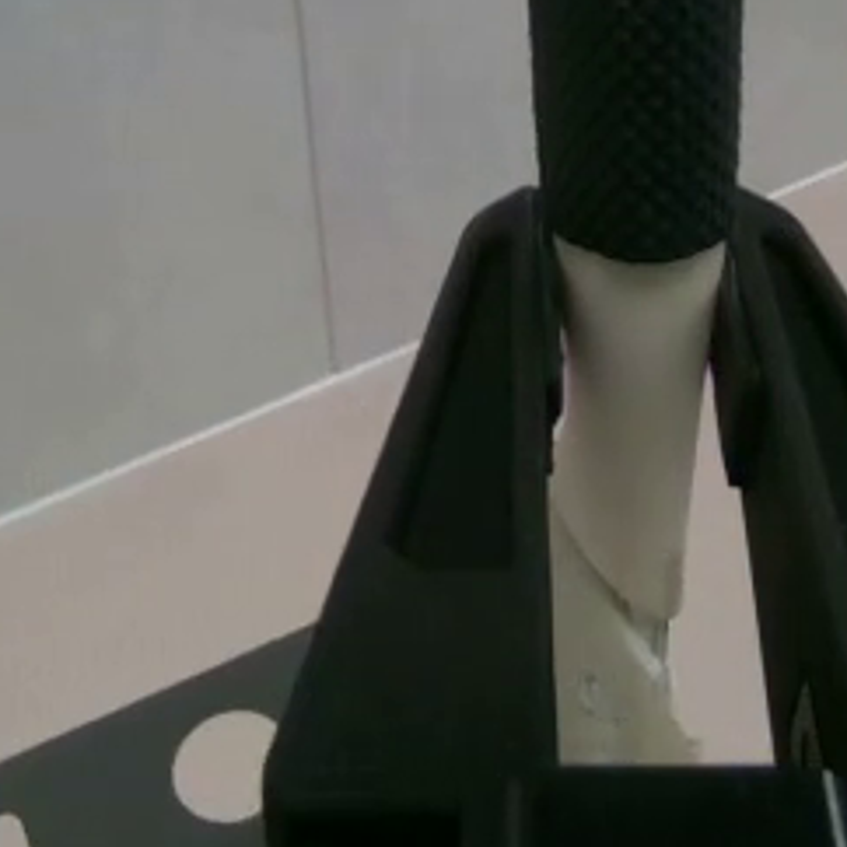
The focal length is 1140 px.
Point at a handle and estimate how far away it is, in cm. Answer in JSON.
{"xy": [628, 75], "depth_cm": 9.1}
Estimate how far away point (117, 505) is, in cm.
45.6
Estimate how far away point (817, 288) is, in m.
0.099
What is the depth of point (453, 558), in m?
0.074
